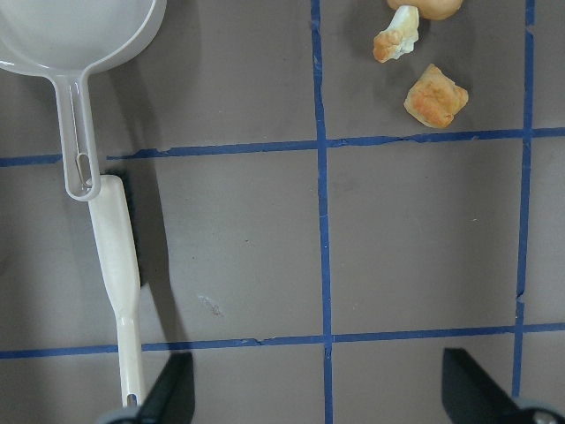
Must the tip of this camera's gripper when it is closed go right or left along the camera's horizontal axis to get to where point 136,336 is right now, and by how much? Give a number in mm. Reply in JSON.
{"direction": "left", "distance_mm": 172}

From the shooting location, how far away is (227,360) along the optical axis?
51.4 centimetres

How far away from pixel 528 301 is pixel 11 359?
25.51 inches

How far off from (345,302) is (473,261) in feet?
0.529

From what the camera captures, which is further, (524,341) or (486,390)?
(524,341)

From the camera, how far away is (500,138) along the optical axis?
472 mm

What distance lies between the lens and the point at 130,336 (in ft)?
1.455

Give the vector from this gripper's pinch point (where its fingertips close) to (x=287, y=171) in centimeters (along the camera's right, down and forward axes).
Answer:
(-0.8, -10.4, 31.8)

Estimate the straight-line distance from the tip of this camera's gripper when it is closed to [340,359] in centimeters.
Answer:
38.0

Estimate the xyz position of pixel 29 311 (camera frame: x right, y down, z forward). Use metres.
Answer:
(-0.315, 0.123, 0.505)

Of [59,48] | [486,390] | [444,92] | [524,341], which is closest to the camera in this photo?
[486,390]

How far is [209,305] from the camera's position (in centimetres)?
50.3

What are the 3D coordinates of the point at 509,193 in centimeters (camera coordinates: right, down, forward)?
(26.4, -2.2, 48.0)

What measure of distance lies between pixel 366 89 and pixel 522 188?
0.710 ft

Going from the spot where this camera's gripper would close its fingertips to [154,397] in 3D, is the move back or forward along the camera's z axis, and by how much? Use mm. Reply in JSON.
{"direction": "back", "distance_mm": 44}

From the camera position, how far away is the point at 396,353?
20.17 inches

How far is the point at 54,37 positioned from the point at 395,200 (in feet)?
1.411

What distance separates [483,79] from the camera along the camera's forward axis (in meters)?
0.461

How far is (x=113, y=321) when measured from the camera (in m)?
0.507

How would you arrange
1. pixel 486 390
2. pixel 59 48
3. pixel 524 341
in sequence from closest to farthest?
pixel 486 390 → pixel 59 48 → pixel 524 341

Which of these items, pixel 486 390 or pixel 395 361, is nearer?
pixel 486 390

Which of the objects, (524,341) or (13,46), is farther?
(524,341)

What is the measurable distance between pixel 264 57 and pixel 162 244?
0.246 metres

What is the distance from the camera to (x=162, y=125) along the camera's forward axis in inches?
18.55

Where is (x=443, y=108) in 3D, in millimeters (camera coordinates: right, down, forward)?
(168, -109, 432)

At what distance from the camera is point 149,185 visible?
481 millimetres

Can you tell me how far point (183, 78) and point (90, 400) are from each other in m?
0.419
